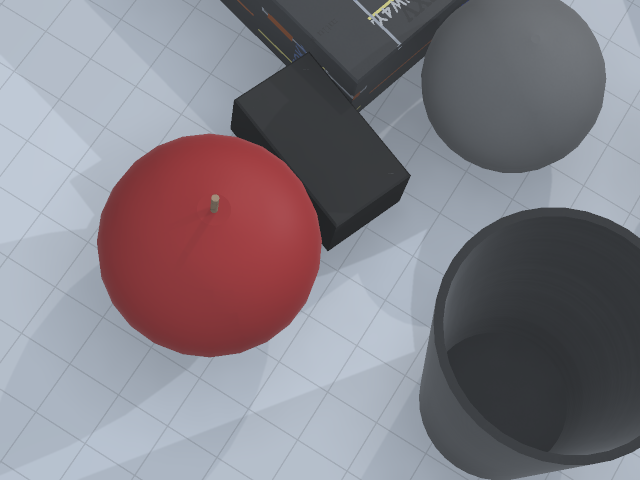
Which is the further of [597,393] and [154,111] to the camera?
[154,111]

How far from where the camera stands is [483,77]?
502mm

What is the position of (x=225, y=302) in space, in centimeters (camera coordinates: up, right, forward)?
(-2.0, -3.1, 46.4)

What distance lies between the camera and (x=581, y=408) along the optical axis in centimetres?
51.0

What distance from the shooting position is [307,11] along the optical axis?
20.84 inches

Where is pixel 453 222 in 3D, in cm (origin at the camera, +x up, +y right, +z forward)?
(0.7, 5.1, 54.8)

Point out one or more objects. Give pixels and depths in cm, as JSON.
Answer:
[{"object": "box", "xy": [322, 146], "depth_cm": 52.2}]

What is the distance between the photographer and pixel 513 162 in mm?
519

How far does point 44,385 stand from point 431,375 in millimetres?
143

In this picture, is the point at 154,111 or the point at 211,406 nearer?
the point at 211,406

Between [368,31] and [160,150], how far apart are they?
9.8 cm

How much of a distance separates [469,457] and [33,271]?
172 millimetres

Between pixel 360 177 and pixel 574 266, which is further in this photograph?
pixel 360 177

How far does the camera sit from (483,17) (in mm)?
509

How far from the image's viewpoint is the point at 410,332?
531mm

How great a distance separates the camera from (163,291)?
46.4 cm

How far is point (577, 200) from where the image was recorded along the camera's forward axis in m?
0.557

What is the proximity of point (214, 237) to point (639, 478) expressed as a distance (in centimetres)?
18.5
